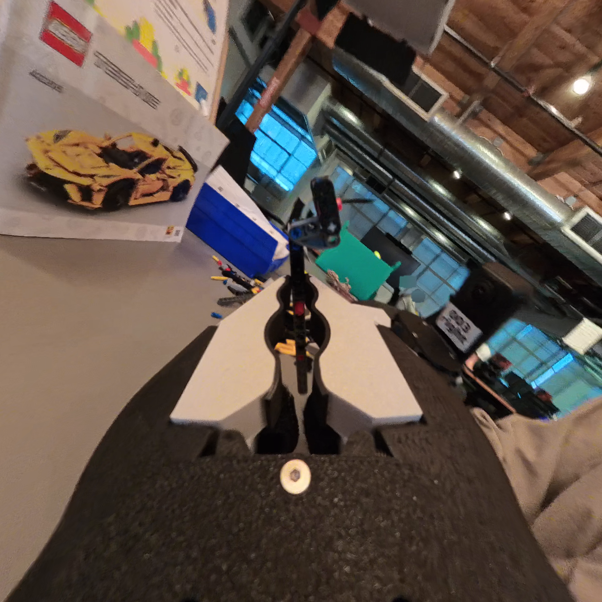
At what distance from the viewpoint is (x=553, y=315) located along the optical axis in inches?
196.82

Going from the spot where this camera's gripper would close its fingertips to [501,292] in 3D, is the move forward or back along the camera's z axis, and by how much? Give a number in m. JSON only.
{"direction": "forward", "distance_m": 0.042}

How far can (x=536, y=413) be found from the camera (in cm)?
329.0

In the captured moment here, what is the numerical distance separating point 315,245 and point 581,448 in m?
0.437

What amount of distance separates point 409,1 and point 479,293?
725mm

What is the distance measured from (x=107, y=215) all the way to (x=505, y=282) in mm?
405

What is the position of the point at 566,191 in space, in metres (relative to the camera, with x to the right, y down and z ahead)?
(3.540, -1.468, 3.373)

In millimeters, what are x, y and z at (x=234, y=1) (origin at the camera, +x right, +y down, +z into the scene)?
(-1011, -4523, 3813)

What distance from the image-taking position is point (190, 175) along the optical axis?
0.384m

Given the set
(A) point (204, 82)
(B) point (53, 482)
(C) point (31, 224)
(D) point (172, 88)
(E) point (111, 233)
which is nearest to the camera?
(B) point (53, 482)

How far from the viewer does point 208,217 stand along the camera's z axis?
521 mm

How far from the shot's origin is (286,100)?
4.868 meters

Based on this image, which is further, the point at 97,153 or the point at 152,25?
the point at 152,25

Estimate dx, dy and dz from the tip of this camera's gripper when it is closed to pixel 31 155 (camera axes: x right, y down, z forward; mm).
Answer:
(-217, -103, 51)

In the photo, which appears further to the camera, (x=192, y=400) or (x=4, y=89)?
(x=4, y=89)

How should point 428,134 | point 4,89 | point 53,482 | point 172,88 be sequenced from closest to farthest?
point 53,482 → point 4,89 → point 172,88 → point 428,134

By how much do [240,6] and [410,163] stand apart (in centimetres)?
373.2

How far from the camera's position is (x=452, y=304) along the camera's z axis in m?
0.238

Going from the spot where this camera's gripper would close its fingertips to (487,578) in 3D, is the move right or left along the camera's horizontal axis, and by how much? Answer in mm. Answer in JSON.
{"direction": "right", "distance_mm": 28}

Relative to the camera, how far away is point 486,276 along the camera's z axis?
0.205 meters

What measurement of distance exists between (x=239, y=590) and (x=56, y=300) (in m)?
0.254

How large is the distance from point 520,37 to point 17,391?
3.585 m

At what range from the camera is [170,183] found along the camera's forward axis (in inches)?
14.11

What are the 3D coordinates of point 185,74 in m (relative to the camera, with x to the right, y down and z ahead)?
(-0.161, -0.314, 0.350)

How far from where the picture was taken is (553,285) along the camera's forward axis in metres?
4.572

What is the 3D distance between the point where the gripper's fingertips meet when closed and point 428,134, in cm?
401.5

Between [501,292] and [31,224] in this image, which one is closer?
[501,292]
